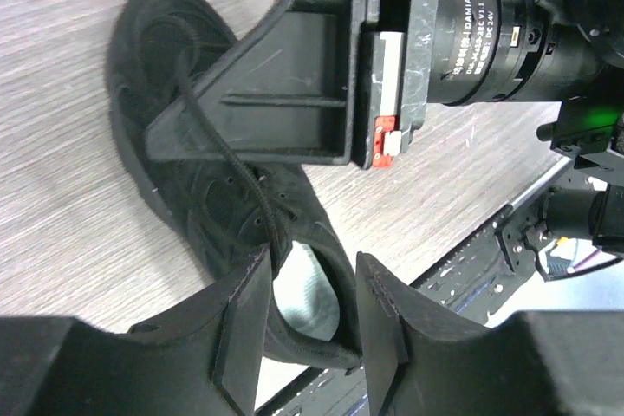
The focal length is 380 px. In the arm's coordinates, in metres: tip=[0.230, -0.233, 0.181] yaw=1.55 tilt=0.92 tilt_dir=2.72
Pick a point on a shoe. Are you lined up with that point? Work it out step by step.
Shoe: pixel (237, 205)
Spot straight below the gripper: (252, 235)
Error right in the image ≈ -0.005 m
Error up in the image ≈ 0.017 m
Image right, in the arm's axes = (cos(yaw), sin(yaw)) = (cos(1.55), sin(1.55)) = (0.021, 1.000)
Image up, in the arm's axes = (-sin(yaw), cos(yaw)) = (-1.000, 0.021)
Move = error right × image right + error up × image up = -0.005 × (0.021, 1.000) + 0.017 × (-1.000, 0.021) = (-0.017, -0.005) m
Goal = tip + move = (0.230, -0.233) + (-0.017, -0.005) = (0.213, -0.238) m
Distance to move = √((-0.017)² + (-0.005)²) = 0.018 m
Lined up (within 0.02 m)? 0.018 < 0.02, so yes
